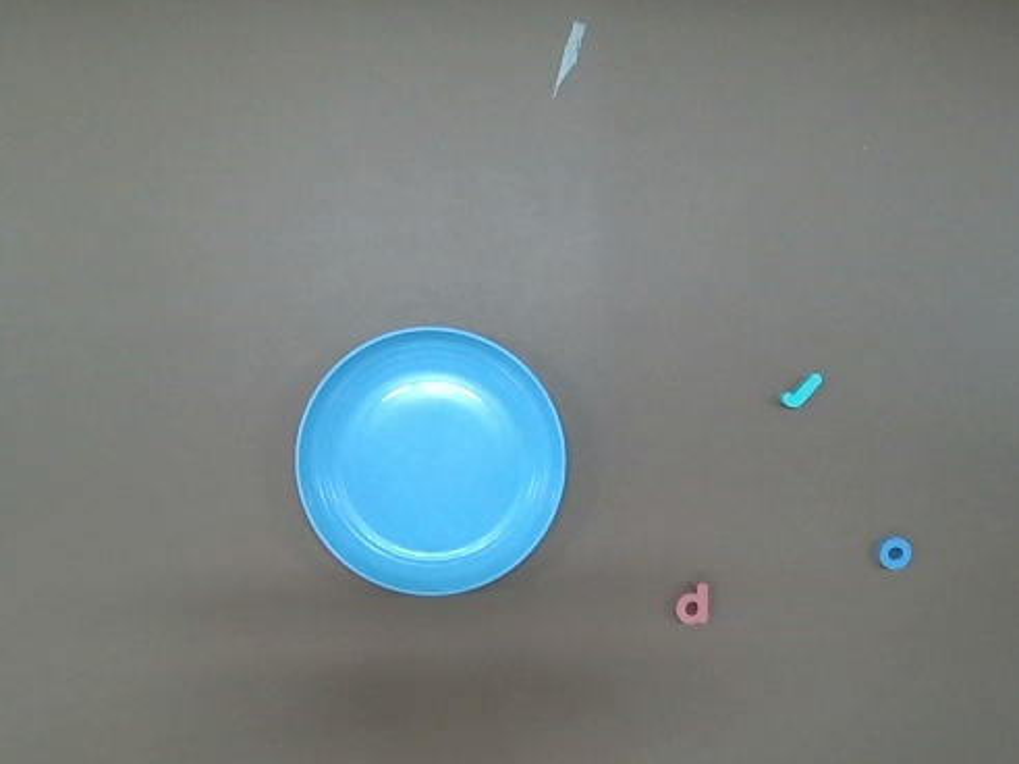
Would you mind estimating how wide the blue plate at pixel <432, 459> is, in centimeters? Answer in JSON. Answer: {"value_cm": 20.0}
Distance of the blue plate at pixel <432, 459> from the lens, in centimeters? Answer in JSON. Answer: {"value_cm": 60.8}
